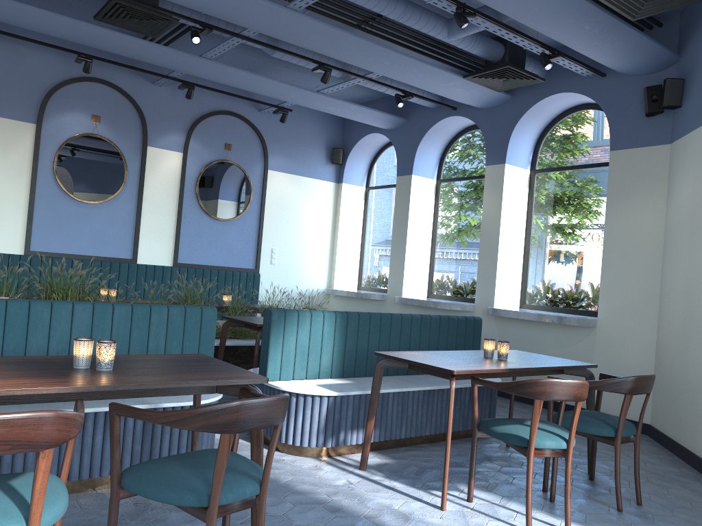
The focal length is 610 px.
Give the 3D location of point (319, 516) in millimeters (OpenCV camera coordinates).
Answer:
(-158, 1282, 3078)

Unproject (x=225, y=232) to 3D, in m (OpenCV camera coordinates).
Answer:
(-1.77, -0.43, 8.58)

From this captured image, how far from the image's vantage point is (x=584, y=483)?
3.98 meters

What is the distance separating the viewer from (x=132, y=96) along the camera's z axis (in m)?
7.74

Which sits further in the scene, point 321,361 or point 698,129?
point 698,129

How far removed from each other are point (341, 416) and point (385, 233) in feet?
18.5

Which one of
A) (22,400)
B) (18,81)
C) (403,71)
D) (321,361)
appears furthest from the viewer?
(18,81)

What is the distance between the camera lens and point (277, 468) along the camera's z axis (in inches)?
148

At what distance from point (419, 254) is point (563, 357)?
276cm

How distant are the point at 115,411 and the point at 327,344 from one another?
2.45m

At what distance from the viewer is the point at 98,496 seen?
3096 mm

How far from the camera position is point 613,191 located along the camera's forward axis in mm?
6005

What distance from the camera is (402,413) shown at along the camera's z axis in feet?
14.5

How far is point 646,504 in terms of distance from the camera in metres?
3.66

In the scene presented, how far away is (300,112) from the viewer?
926cm

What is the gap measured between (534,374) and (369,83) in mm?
4514

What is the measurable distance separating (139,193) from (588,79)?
5.49m

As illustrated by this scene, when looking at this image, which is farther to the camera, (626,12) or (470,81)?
(470,81)

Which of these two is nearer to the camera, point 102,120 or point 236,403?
point 236,403

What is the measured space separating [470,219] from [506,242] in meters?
1.04

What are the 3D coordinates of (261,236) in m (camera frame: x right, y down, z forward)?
(-1.31, -0.39, 8.90)

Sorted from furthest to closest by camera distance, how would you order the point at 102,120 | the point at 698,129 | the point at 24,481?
the point at 102,120
the point at 698,129
the point at 24,481

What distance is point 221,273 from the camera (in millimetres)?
8471
